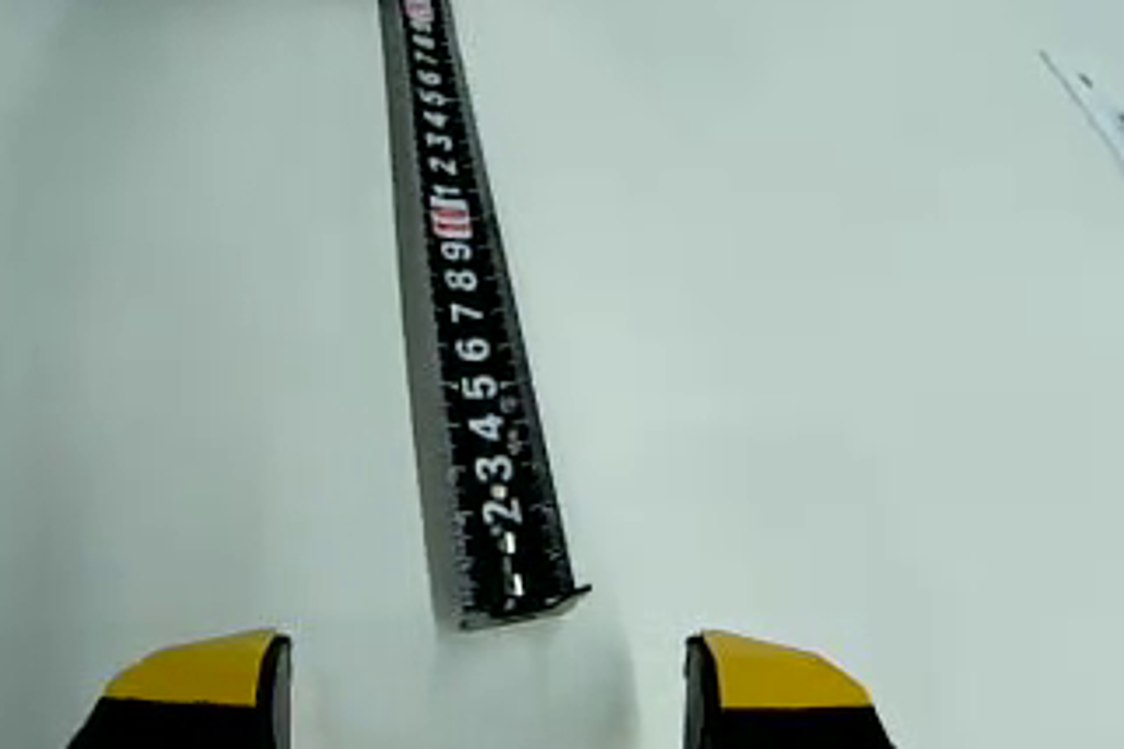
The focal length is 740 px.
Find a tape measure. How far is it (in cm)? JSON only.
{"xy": [484, 453], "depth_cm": 15.5}
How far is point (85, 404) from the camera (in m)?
0.166
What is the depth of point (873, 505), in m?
0.171
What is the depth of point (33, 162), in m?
0.209
